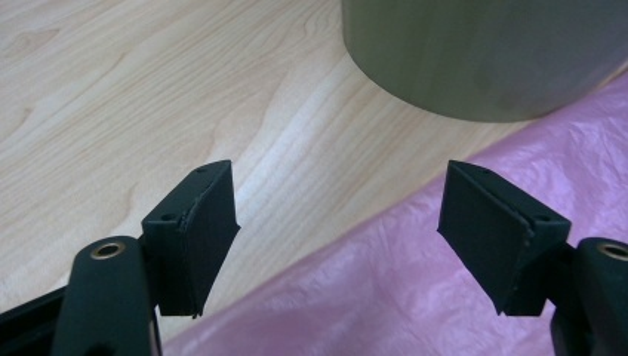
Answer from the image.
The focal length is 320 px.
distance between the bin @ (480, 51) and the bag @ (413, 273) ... 99 mm
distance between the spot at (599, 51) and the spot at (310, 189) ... 134 mm
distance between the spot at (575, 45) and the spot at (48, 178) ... 251 mm
